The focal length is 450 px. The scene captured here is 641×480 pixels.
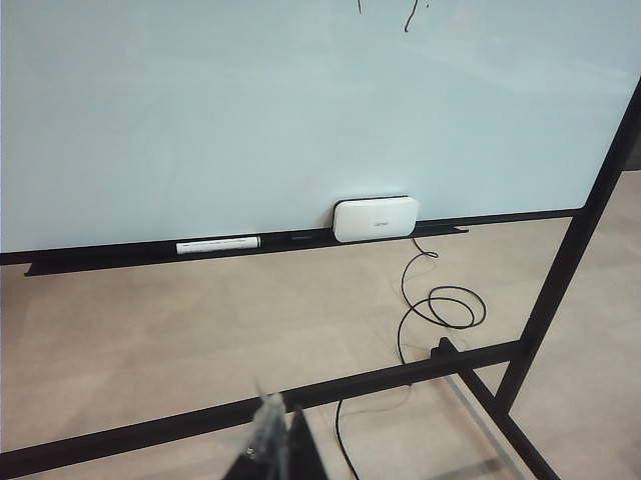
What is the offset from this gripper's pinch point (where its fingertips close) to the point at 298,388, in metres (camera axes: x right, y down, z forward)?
(-0.048, 0.239, 0.760)

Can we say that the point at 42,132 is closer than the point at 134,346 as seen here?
Yes

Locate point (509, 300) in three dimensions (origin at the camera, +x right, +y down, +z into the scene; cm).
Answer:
(68.0, 22.5, 172.3)

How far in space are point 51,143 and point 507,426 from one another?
111.5 centimetres

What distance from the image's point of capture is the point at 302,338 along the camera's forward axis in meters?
1.446

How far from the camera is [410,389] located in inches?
51.54

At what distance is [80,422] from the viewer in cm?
112.7

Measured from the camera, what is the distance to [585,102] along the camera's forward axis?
706mm

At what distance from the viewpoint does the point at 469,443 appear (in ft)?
3.848

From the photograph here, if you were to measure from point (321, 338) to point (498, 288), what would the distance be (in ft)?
2.538

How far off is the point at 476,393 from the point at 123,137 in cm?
107.8

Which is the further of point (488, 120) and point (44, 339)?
point (44, 339)

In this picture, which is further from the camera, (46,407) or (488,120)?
(46,407)

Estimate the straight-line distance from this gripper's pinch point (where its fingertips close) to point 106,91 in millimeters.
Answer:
487

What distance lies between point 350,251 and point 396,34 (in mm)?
1400

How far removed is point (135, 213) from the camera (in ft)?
1.833

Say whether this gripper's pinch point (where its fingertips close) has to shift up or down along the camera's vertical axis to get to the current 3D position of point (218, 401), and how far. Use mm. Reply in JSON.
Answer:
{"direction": "down", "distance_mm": 391}

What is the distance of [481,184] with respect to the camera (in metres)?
0.723

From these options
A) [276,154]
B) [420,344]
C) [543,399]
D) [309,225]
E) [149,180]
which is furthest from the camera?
[420,344]

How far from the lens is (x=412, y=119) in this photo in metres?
0.619

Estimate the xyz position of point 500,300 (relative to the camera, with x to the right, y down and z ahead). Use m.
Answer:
(0.645, 0.224, 1.718)

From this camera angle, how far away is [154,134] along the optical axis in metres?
0.518

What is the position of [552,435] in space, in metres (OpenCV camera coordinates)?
(0.594, 0.518, 1.216)

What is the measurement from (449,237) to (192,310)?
119.4 cm

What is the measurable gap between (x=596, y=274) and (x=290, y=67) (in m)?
1.868

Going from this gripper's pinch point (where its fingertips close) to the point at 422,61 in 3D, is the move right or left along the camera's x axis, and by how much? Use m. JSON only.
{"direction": "right", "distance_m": 0.127}

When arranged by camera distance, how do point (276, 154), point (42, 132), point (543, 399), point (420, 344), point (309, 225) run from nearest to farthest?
1. point (42, 132)
2. point (276, 154)
3. point (309, 225)
4. point (543, 399)
5. point (420, 344)
